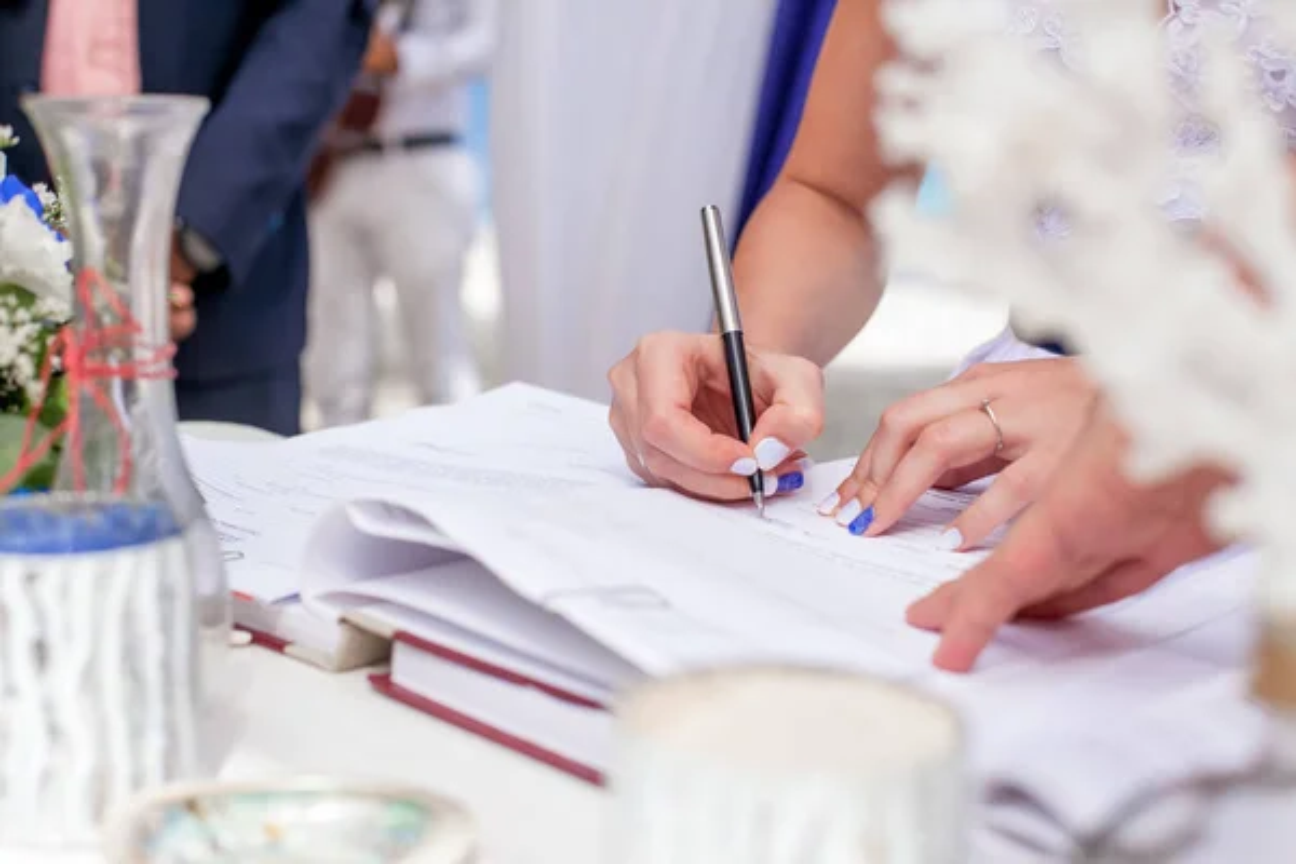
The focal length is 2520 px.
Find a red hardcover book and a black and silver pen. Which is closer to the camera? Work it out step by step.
Red hardcover book: at (500, 705), depth: about 95.2 cm
Black and silver pen: at (731, 335), depth: about 123.6 cm
Compare the depths: 95.2 < 123.6
Closer: red hardcover book
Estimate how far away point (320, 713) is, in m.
0.982
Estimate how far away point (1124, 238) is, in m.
0.687
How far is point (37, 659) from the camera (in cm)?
85.9
